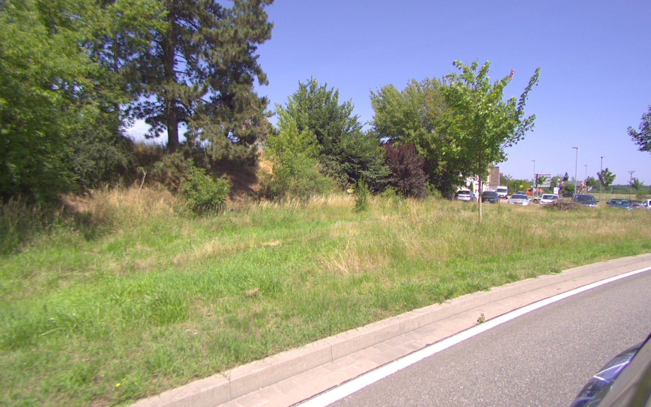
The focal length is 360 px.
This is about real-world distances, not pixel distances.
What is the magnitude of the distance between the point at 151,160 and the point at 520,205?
2704 centimetres

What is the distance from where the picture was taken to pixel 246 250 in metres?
7.49

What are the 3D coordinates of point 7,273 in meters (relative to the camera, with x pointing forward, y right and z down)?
(5.38, -4.82, 1.03)

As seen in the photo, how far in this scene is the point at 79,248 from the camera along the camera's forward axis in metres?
7.81

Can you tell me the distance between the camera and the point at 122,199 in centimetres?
1066

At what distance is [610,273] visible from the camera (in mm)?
7497

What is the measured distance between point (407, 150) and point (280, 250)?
21925mm

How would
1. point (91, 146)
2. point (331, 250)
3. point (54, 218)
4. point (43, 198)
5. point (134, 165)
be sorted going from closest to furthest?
point (331, 250)
point (54, 218)
point (43, 198)
point (91, 146)
point (134, 165)

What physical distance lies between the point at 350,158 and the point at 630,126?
1584 cm

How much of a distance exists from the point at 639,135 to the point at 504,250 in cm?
1813

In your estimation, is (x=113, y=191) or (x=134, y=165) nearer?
(x=113, y=191)

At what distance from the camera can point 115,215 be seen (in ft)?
32.0

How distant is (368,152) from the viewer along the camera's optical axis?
2439 cm

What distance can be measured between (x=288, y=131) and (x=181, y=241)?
15896 millimetres

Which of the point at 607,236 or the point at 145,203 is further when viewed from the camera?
the point at 607,236

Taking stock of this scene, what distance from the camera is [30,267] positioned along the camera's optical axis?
5515 millimetres

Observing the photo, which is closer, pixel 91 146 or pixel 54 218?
pixel 54 218

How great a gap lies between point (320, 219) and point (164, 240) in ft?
21.3

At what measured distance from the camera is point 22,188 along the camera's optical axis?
9023mm

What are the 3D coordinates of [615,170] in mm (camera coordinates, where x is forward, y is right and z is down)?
(60984, 47035, -5137)

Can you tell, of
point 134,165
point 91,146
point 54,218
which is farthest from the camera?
point 134,165

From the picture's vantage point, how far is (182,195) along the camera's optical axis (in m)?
12.4

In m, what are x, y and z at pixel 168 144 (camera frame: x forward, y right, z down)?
(14.84, -6.50, -2.35)
